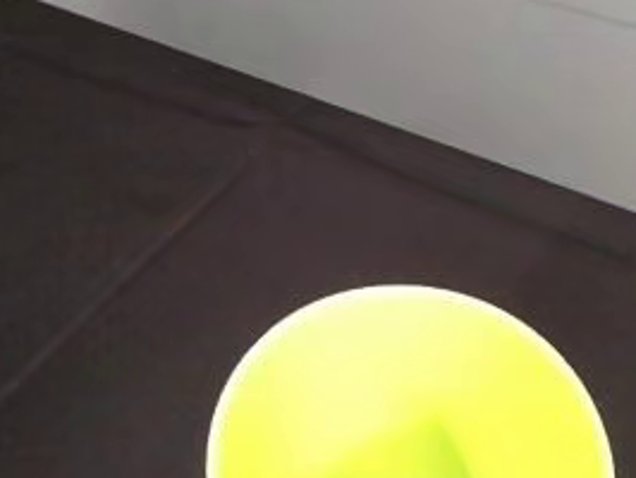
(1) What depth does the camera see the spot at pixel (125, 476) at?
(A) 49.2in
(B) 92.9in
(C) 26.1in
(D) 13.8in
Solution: (D)
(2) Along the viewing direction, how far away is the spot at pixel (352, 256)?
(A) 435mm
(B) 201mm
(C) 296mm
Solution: (A)
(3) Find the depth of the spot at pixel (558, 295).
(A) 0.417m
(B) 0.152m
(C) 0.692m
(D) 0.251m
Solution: (A)
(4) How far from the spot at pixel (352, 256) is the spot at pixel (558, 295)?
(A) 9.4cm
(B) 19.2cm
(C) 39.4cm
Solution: (A)
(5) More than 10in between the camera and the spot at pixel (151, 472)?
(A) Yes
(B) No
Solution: (A)
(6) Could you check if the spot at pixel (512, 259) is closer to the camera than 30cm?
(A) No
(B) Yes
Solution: (A)
